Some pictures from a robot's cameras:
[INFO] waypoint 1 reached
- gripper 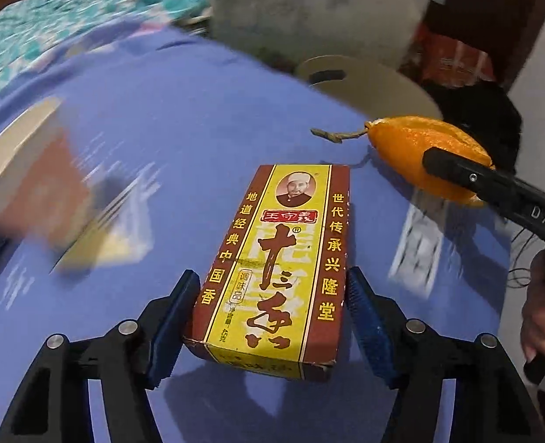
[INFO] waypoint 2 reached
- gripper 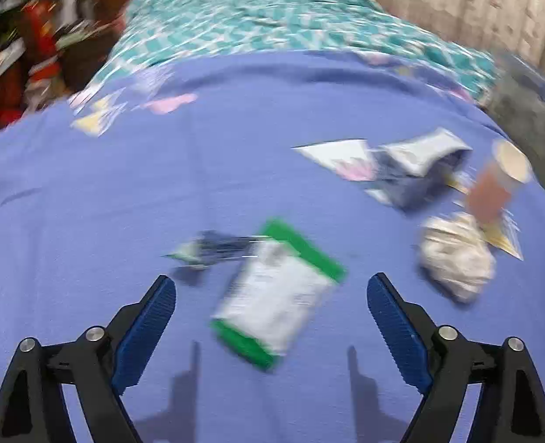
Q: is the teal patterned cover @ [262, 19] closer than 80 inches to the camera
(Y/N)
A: Y
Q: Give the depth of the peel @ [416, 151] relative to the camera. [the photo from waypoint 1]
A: 6.5 inches
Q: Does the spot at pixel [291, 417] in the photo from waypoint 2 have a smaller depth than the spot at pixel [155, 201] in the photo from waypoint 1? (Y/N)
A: Y
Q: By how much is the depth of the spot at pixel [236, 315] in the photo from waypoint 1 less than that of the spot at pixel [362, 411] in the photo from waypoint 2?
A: 1.4 inches
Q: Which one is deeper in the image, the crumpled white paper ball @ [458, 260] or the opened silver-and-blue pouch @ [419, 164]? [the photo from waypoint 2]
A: the opened silver-and-blue pouch
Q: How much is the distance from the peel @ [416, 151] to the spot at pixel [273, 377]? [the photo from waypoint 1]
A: 6.7 inches
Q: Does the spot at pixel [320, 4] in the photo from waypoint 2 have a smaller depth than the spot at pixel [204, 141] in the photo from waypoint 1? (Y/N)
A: N
